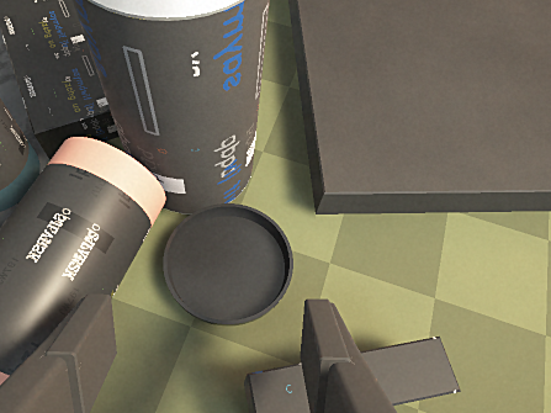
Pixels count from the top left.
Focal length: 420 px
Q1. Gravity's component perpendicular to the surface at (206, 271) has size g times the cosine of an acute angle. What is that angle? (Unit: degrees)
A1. 0 deg.

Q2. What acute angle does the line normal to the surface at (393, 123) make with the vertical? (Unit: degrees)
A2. 0 deg.

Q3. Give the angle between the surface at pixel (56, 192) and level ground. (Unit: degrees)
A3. 7 deg.

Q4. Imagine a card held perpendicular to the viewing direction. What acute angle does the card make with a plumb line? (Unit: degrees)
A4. 60 deg.

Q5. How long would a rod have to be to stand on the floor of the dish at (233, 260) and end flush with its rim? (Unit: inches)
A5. 0.3 inches.

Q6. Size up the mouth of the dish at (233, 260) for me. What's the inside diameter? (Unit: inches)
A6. 2.3 inches.

